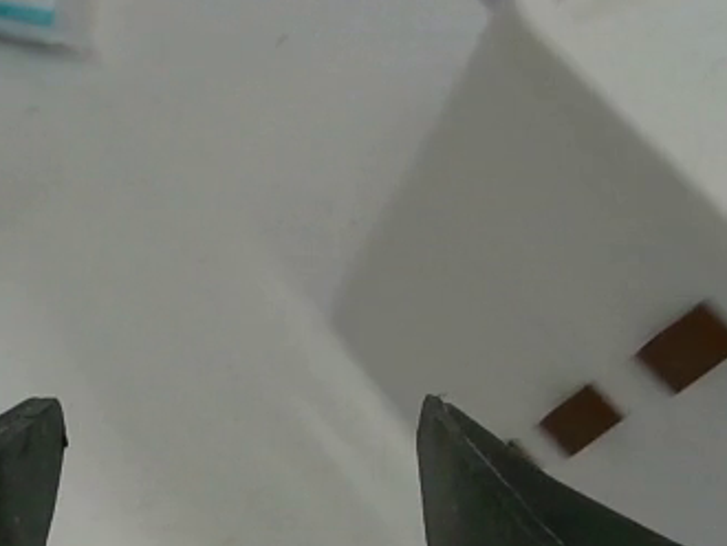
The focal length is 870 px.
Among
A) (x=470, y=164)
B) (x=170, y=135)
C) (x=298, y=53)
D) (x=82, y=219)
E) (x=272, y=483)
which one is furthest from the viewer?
(x=298, y=53)

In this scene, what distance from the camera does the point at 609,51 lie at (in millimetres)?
296

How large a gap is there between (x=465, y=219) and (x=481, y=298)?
0.04 m

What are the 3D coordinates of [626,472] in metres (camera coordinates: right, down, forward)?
(0.115, 0.088, 0.386)

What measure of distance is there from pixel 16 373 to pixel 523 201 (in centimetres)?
26.8

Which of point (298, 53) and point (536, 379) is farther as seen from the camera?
point (298, 53)

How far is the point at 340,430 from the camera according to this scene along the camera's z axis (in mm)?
465

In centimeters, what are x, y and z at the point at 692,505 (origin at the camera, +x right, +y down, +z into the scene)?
(13.6, 9.7, 36.6)

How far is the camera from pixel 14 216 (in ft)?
1.55

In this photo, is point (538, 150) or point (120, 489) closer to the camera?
point (538, 150)

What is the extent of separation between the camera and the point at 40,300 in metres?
0.45

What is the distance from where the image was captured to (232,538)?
0.42 m

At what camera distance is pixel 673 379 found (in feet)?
1.11

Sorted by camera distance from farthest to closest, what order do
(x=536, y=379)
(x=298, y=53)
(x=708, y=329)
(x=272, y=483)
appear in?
(x=298, y=53) > (x=272, y=483) > (x=536, y=379) > (x=708, y=329)

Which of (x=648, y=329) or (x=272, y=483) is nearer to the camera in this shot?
(x=648, y=329)

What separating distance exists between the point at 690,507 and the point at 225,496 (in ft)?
0.71

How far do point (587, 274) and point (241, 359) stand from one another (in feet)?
0.67

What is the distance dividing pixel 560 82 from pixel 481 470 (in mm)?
209

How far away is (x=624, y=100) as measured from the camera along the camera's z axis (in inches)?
11.29

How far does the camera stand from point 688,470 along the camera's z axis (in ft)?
1.18

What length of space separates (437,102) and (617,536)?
52.8 centimetres

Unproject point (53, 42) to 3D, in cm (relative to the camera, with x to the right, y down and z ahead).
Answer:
(-19.5, -14.5, 53.5)

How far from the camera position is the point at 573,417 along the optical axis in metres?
0.39
